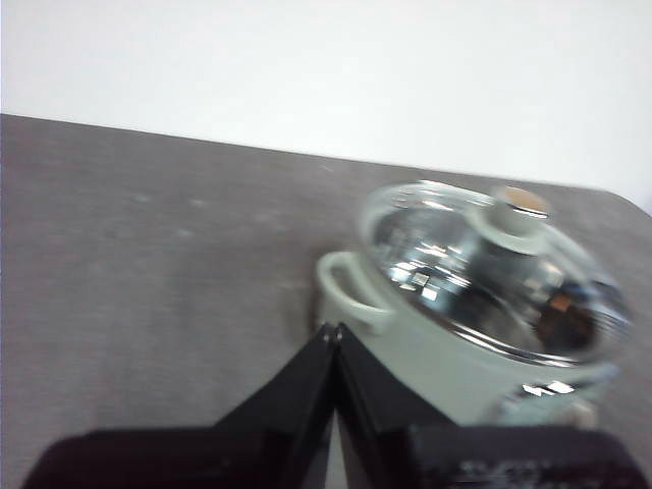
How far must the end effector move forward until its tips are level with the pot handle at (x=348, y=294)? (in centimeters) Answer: Still 19.1 cm.
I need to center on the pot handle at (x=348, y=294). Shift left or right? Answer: It's right for the pot handle at (x=348, y=294).
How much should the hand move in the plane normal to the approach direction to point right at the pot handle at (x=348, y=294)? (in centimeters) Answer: Shift 1.1 cm to the right and 8.2 cm down.
